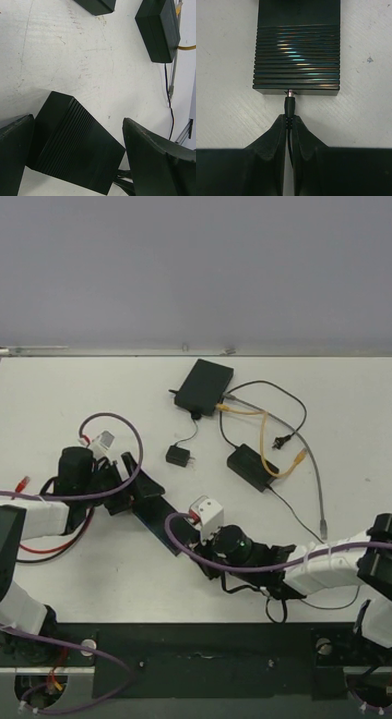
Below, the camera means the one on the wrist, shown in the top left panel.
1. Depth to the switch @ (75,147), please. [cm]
15.8 cm
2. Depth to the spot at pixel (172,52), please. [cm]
31.2 cm
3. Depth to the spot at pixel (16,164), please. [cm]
10.9 cm
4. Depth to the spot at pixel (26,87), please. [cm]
14.1 cm
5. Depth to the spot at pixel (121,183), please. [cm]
25.0 cm
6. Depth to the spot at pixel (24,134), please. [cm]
12.5 cm
